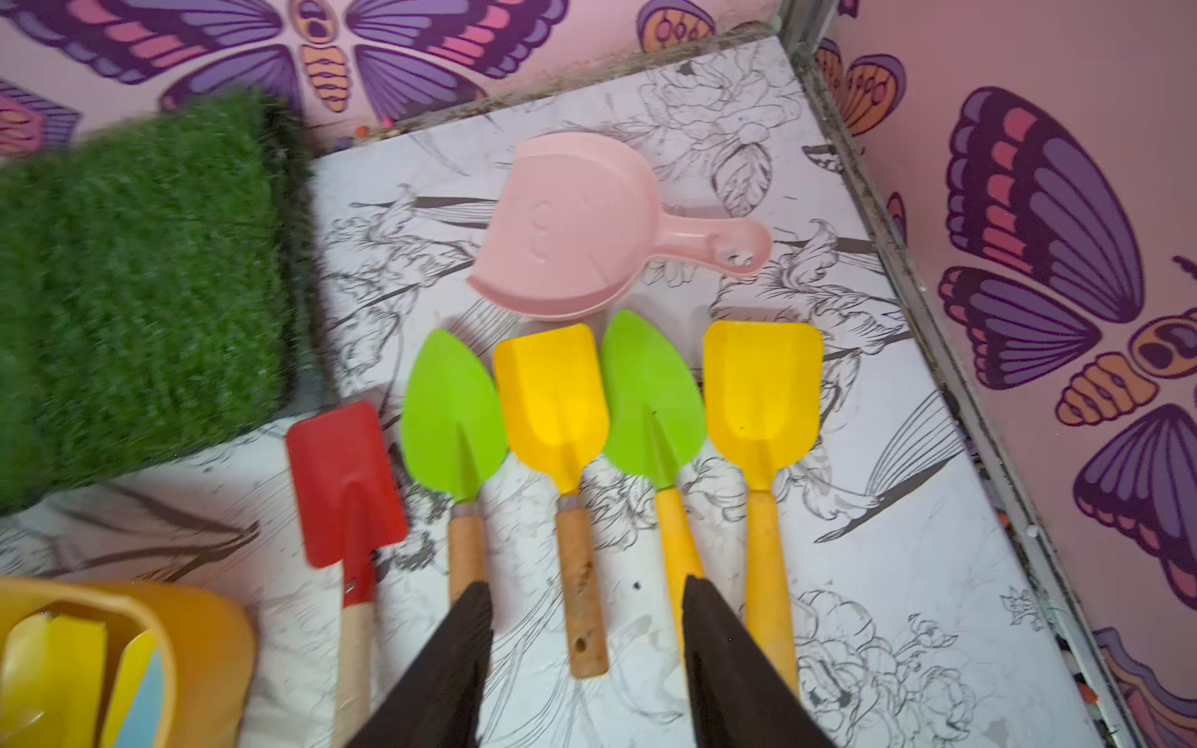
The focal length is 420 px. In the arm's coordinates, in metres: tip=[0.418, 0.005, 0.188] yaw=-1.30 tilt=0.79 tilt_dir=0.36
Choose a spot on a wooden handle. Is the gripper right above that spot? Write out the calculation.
Wooden handle: at (580, 582)
Going straight down, the gripper lands at: (613, 550)
Offset right in the image ≈ -0.017 m
Offset up in the image ≈ -0.014 m
Image right, in the arm's axes = (cos(yaw), sin(yaw)) = (cos(-1.30), sin(-1.30)) = (0.267, -0.964)
Image up, in the arm's axes = (-sin(yaw), cos(yaw)) = (0.964, 0.267)
Move = offset right · image right + offset up · image up = -0.017 · (0.267, -0.964) + (-0.014) · (0.964, 0.267) = (-0.018, 0.013) m
Goal = tip + move = (0.418, 0.005) + (-0.018, 0.013) = (0.400, 0.018) m
Distance to move = √((-0.018)² + 0.013²) = 0.022 m
Lined up (within 0.02 m)? 0.022 ≥ 0.02, so no
